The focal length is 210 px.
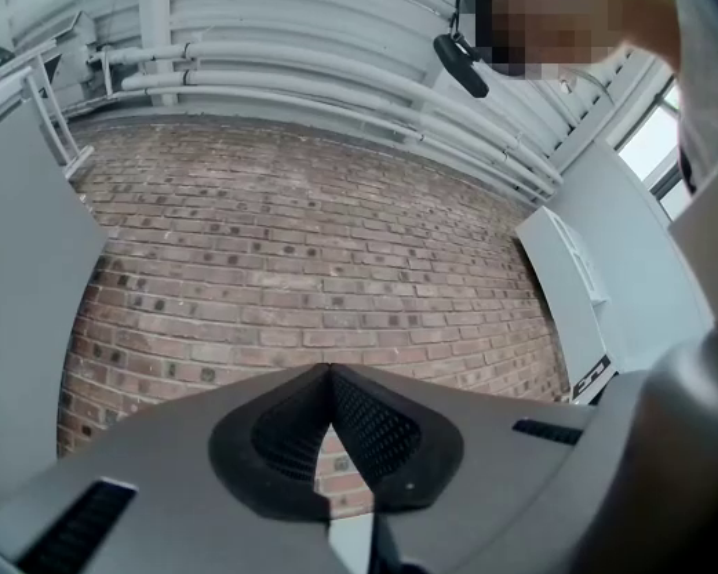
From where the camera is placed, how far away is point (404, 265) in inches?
33.32

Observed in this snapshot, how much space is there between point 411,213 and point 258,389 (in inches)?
42.28

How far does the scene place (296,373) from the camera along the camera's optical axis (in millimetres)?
103

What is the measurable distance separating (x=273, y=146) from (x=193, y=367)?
1.06 metres

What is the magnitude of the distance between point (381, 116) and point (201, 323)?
4.774ft

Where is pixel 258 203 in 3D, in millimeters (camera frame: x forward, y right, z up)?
(717, -395, 326)

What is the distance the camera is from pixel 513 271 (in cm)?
117.5

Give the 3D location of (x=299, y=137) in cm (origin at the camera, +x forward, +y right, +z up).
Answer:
(99.7, -33.5, 87.6)

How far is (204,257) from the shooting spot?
1.850 feet

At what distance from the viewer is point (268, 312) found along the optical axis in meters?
0.58

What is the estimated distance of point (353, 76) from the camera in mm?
1034

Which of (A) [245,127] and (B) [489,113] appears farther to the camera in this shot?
(B) [489,113]

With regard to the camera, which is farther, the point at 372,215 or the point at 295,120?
the point at 295,120

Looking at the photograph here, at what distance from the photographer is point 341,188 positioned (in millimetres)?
914

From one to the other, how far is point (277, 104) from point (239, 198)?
0.86 meters

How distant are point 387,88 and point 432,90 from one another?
426 mm

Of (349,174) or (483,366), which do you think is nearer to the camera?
(483,366)

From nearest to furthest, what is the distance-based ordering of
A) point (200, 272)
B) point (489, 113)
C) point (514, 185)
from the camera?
point (200, 272) < point (489, 113) < point (514, 185)

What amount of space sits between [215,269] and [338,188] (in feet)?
2.13

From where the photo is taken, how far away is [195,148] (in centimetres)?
70.8

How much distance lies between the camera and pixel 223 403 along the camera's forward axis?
0.07 meters

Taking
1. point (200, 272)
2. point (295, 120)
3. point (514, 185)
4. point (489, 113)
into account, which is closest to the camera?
point (200, 272)

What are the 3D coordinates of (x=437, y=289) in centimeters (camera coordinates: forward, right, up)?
(86.2, 33.1, -1.3)
